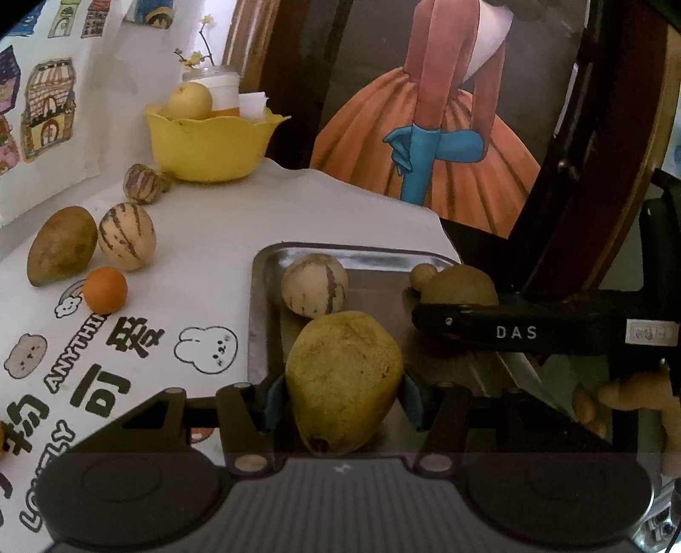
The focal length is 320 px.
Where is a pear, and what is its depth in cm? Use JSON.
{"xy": [344, 363], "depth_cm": 12.1}
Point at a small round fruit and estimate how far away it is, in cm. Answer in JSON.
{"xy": [105, 289], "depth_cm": 16.3}
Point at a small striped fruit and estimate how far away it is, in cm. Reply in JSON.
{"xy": [126, 227], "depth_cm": 18.7}
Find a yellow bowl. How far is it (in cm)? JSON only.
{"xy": [221, 148], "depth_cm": 33.7}
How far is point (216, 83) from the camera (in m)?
0.304
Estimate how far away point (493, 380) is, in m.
0.208
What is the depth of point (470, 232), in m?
0.823
